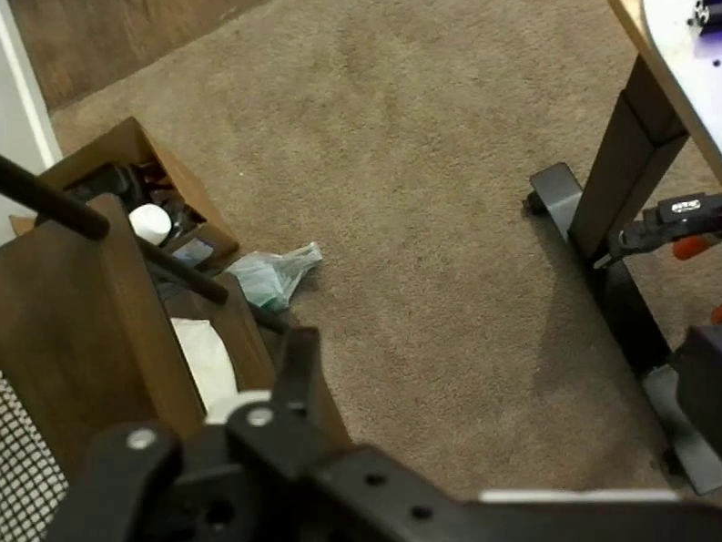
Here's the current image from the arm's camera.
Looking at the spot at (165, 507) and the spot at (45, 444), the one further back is the spot at (45, 444).
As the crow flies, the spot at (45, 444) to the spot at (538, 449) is ninety-seven centimetres.
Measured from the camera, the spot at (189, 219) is one hundred thirty-three centimetres away.
